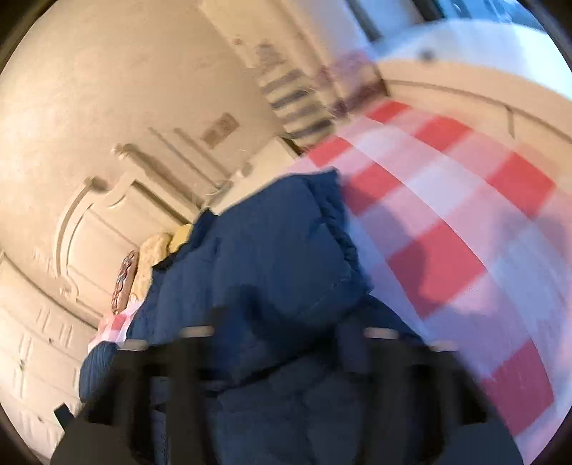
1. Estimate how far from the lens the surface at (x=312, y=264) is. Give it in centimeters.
About 14.9 centimetres.
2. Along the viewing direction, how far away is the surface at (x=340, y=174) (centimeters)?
About 25.3 centimetres.
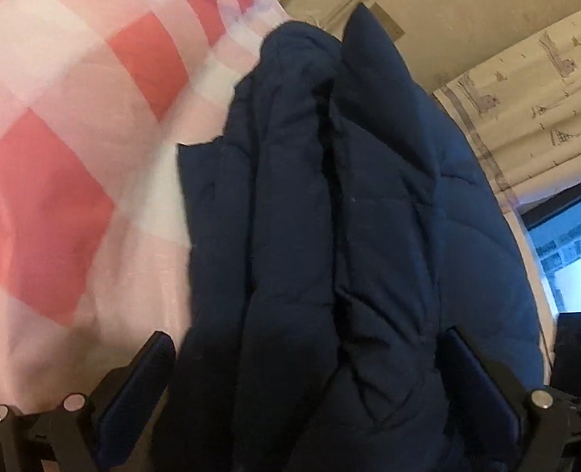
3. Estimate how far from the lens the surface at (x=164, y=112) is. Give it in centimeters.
About 16.3 centimetres.
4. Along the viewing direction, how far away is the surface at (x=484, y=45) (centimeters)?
About 97.0 centimetres.
